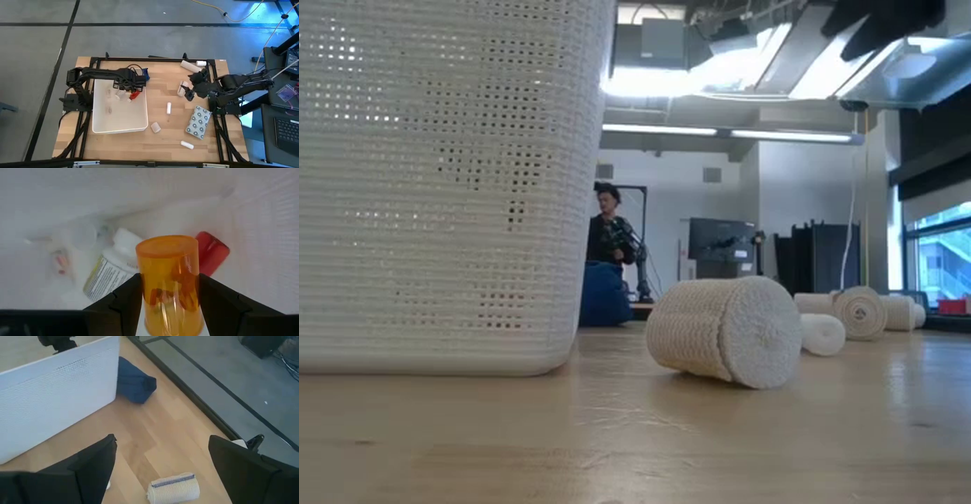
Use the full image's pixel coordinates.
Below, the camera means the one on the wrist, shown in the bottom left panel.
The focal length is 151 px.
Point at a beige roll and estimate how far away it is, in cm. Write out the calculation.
Pixel: (174, 488)
Opposite edges: (147, 495), (198, 484)
Span in the image = √((198 - 147)² + (495 - 484)²) = 52 px
Real span ≈ 11.2 cm
Distance from the camera = focal length · real span / span in the image = 151 · 11.2 / 52 = 32.5 cm
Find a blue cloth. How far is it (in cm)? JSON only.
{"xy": [135, 382], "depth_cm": 46.7}
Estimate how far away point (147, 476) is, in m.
0.36
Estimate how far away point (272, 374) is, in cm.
209.1
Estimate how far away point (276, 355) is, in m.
2.34
